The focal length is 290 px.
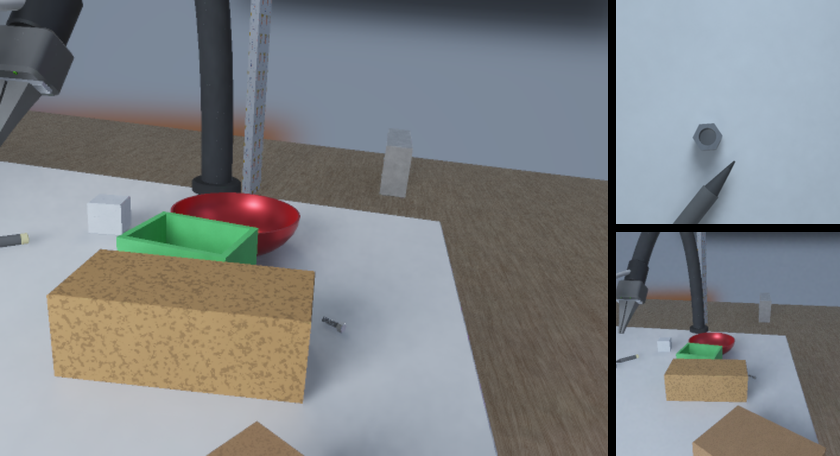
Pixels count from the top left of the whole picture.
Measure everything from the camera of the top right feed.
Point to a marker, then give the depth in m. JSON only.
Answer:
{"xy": [703, 198], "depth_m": 0.203}

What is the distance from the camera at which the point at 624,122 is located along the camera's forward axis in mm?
227

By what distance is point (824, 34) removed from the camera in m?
0.240

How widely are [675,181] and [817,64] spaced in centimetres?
14.3

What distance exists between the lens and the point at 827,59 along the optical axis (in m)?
0.236

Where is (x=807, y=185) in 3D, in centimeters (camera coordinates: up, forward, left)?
(-5.4, 21.8, -5.8)

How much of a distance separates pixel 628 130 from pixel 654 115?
2.4cm

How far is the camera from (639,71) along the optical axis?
9.23 inches

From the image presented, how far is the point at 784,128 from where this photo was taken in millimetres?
226

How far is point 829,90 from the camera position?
0.231 metres

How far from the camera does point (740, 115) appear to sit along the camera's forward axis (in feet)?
0.748

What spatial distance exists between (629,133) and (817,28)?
172 millimetres

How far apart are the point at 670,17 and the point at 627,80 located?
0.063m

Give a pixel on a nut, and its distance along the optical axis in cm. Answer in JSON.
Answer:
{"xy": [700, 130], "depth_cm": 21.6}

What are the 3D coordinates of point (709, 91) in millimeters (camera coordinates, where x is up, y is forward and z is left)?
(16, 231, 15)

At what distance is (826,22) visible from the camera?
9.51 inches
